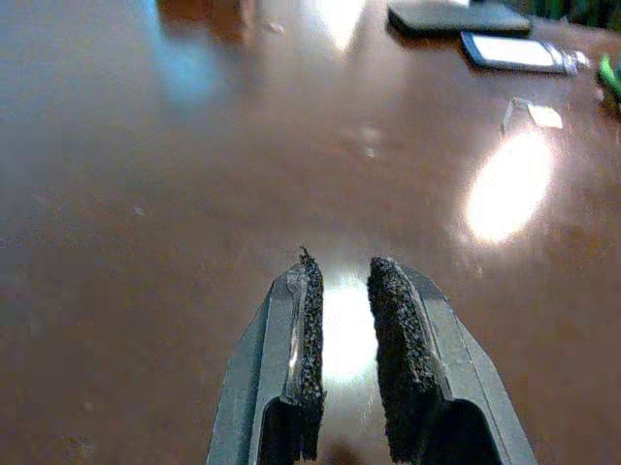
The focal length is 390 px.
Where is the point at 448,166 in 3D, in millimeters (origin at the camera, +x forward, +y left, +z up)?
(245, -87, 39)

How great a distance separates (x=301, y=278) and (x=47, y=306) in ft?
0.395

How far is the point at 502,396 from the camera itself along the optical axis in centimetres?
6.7

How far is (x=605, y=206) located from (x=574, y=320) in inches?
3.88

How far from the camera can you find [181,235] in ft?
0.611

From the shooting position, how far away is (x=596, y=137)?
290 mm

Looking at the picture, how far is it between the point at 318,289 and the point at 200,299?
85 mm

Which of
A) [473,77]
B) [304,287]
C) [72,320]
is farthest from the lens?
[473,77]

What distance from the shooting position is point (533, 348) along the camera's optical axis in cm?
15.7

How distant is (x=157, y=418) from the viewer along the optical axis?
127 millimetres

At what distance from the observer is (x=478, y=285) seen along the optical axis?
178 mm

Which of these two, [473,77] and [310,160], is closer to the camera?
[310,160]

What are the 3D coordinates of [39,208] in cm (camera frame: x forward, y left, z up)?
(19.1, 13.3, 0.9)

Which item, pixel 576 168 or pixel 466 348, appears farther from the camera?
pixel 576 168

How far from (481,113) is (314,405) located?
0.293 metres

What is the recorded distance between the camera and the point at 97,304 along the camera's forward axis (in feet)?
0.514

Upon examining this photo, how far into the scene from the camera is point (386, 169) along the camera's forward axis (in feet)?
0.780

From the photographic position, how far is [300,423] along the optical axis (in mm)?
68

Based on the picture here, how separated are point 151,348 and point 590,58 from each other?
494 mm

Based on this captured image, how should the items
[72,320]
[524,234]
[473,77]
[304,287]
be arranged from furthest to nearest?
[473,77] > [524,234] > [72,320] > [304,287]

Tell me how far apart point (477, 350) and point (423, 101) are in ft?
0.886

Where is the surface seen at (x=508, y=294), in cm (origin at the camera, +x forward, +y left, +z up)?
(17.6, -8.9, -3.0)

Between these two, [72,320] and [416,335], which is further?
[72,320]
